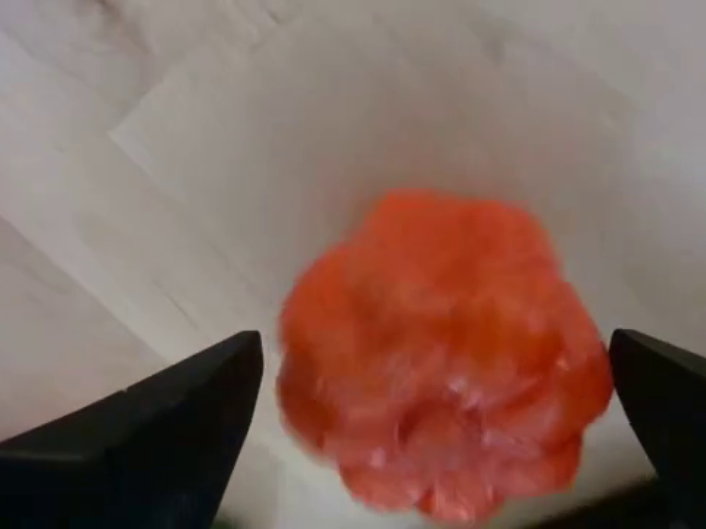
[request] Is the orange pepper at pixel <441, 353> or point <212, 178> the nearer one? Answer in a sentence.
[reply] Comparing how far the orange pepper at pixel <441, 353> and point <212, 178> are from the camera, the nearer is the orange pepper at pixel <441, 353>.
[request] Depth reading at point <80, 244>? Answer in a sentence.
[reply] From where the picture was taken, point <80, 244> is about 153 millimeters away.
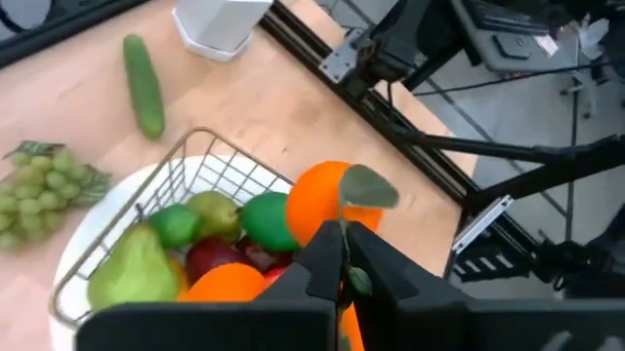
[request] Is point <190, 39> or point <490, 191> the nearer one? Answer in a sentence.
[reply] Comparing how far point <190, 39> and point <490, 191> are from the camera, the nearer is point <190, 39>.
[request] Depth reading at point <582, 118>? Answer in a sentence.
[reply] From where the picture was taken, point <582, 118> is about 3317 millimeters away.
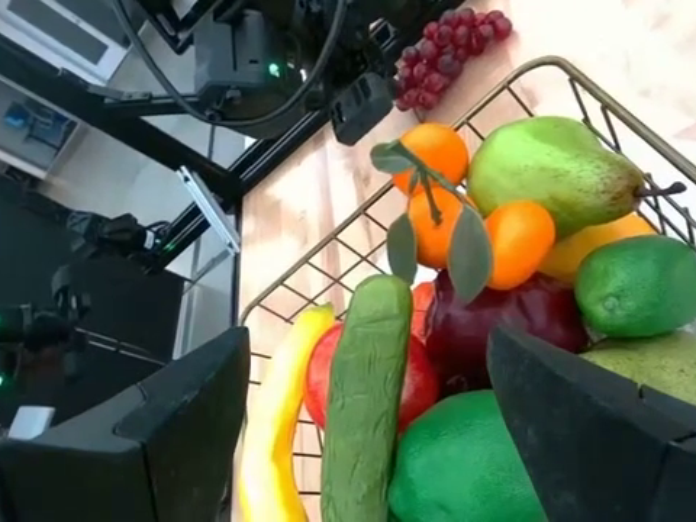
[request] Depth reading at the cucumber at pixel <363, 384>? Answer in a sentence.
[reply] From where the picture was taken, the cucumber at pixel <363, 384> is about 210 millimeters away.
